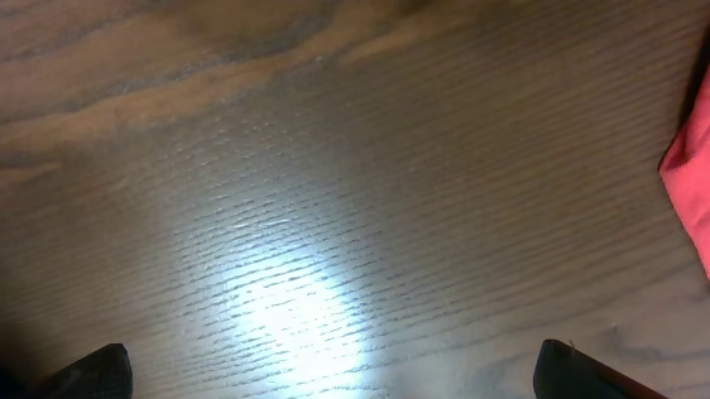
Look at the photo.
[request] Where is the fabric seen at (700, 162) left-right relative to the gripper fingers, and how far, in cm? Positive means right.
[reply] +17.6
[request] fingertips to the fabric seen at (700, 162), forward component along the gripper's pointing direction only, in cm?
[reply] 11.8
